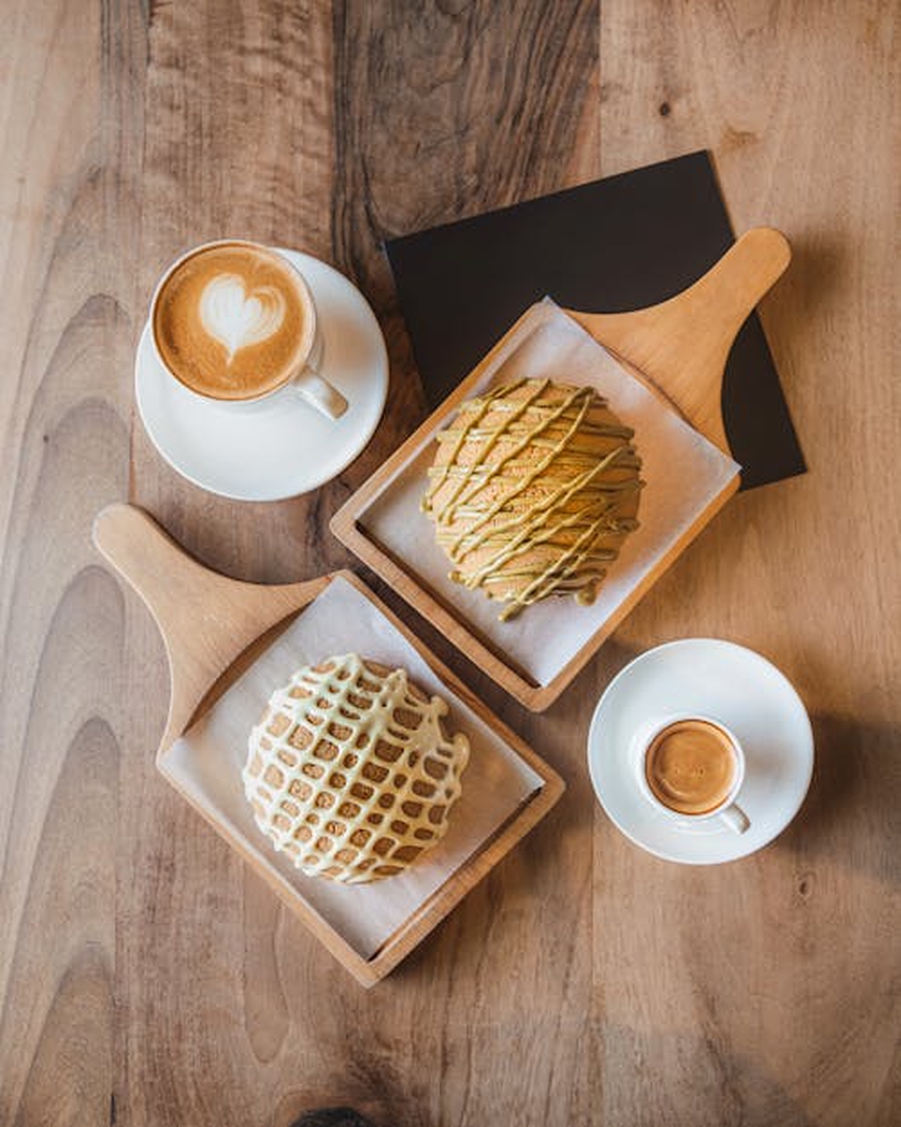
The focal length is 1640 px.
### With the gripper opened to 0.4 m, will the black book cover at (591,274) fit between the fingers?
Yes.

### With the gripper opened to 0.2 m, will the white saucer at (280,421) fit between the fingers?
Yes.

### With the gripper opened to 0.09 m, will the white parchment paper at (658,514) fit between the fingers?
No.

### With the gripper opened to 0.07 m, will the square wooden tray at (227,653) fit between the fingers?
No.

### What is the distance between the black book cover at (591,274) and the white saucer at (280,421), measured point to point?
8.2 in.

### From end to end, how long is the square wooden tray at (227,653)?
12.2 in.

